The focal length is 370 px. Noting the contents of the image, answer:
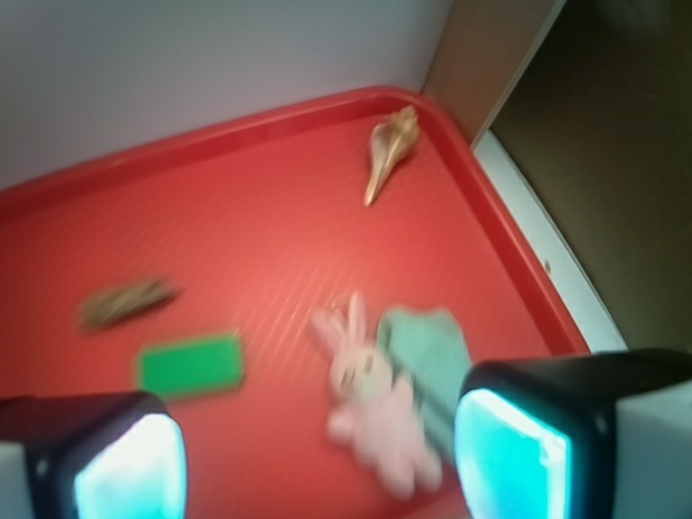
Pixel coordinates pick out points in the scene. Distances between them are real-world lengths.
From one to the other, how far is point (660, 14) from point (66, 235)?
0.400 meters

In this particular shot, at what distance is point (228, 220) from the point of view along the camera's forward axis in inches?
10.68

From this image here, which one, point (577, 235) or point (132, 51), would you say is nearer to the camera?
point (132, 51)

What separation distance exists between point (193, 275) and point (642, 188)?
0.986ft

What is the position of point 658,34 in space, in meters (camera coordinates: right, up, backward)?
(0.172, 0.123, -0.185)

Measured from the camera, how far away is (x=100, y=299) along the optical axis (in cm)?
23.4

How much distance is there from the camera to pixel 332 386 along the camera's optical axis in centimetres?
22.3

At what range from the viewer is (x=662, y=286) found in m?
0.234

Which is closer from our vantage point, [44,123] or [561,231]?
[44,123]

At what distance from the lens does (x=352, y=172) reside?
299mm

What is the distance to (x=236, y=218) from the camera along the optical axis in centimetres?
27.3

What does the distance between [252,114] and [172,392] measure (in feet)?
0.703

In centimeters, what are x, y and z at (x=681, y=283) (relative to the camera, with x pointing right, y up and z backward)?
(21.0, -1.4, -22.1)

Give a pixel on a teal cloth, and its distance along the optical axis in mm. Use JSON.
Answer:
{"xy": [433, 353], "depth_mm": 227}

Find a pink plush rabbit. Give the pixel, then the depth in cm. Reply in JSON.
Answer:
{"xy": [371, 402], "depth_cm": 21.1}

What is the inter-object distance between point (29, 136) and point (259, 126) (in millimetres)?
164

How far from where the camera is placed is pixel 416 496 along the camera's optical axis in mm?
211

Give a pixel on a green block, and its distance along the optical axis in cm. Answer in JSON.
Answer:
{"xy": [192, 364], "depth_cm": 22.1}

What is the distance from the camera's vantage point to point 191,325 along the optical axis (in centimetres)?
24.0

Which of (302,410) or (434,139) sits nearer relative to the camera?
(302,410)
